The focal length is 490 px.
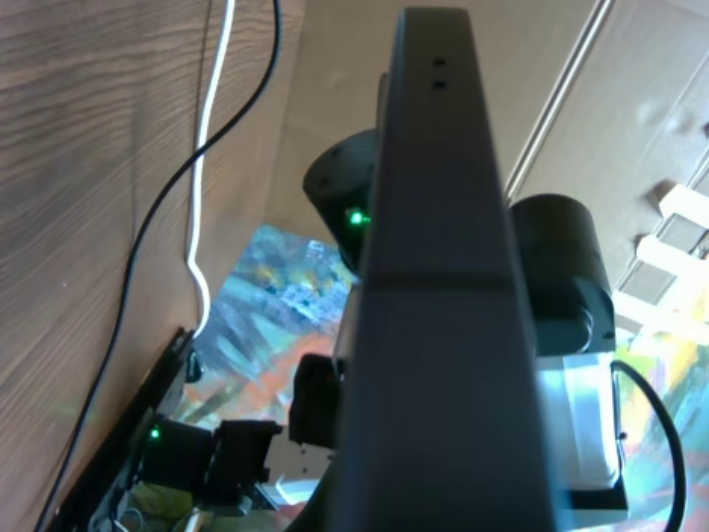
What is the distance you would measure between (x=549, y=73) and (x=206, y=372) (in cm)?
104.1

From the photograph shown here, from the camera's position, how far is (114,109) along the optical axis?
0.318 metres

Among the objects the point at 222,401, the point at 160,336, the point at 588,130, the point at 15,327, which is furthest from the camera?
the point at 222,401

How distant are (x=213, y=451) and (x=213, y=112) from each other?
33.7cm

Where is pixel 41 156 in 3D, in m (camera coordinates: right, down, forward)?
(-0.160, -0.056, 0.264)

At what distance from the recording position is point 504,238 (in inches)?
2.46

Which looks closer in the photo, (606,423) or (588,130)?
(606,423)

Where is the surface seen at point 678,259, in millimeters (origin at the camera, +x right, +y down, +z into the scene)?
(655, -14, 937)

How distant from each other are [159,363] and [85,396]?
6.33 inches

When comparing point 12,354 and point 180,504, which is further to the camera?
point 180,504

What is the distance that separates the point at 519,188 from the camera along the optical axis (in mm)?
899

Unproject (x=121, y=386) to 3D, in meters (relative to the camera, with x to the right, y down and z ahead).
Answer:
(-0.219, 0.114, 0.483)

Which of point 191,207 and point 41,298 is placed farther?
point 191,207

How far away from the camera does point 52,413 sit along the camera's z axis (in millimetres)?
362

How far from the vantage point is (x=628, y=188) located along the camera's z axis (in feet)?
2.854

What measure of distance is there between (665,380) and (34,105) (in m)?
1.312

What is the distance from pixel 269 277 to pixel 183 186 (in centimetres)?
61.9

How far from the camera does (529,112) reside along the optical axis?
82.1cm

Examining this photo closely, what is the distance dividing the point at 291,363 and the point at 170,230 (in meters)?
0.803

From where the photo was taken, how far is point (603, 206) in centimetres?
89.7

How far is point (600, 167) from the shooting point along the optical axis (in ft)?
2.806

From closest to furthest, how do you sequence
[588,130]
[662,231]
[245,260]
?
[588,130], [662,231], [245,260]

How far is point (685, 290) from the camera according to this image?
976 millimetres
